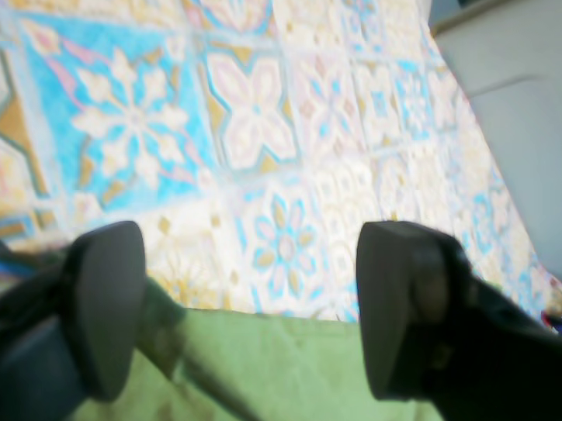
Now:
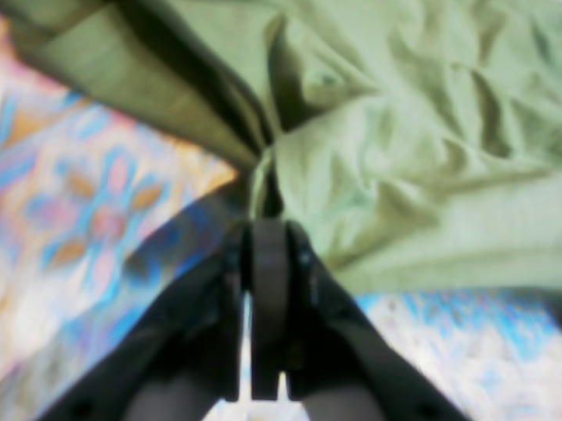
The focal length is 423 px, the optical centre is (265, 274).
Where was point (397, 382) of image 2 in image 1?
on the gripper
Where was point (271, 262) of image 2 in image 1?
moved
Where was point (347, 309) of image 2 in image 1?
on the gripper
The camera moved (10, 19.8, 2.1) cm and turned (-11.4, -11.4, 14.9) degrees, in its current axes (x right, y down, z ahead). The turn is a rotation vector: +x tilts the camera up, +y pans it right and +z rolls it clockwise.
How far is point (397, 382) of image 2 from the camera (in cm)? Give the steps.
In image 1: it moves with the camera, so can't triangulate
Depth ≈ 6.9 cm
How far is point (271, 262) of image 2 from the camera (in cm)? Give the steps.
In image 1: it moved, so can't triangulate
Depth ≈ 10.3 cm
